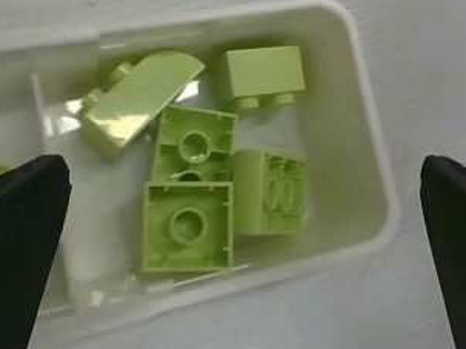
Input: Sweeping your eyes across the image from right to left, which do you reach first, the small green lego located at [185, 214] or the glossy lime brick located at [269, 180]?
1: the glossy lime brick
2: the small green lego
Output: 1: the glossy lime brick
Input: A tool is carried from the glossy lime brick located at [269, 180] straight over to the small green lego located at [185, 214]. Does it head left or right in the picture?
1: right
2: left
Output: 2: left
